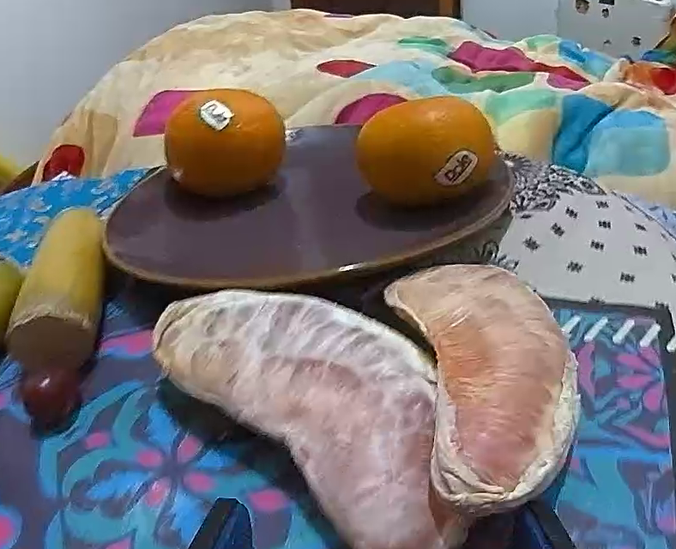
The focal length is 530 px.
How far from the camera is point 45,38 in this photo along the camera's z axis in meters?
1.331

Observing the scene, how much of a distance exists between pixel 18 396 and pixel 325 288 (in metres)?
0.123

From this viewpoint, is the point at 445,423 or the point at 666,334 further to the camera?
the point at 666,334

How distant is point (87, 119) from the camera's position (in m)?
0.710

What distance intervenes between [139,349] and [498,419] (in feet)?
0.423

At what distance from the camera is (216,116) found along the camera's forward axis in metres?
0.253

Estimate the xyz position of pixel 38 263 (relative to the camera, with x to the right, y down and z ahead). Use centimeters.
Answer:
(-12.6, -1.0, 20.0)

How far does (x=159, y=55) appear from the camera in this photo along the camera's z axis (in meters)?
0.740

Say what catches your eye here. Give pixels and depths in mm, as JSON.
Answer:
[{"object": "pomelo segments", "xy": [369, 407], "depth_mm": 124}]

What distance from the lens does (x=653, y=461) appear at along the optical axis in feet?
0.388

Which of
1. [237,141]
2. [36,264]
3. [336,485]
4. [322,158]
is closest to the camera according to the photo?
[336,485]

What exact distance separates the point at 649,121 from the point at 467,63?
1.399 feet

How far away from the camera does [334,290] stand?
180 millimetres

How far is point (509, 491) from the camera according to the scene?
97 mm

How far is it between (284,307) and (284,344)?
1.4 cm

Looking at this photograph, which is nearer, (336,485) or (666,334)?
(336,485)

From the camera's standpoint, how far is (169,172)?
297mm

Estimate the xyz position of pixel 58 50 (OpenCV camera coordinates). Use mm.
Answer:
(-863, -740, 1392)
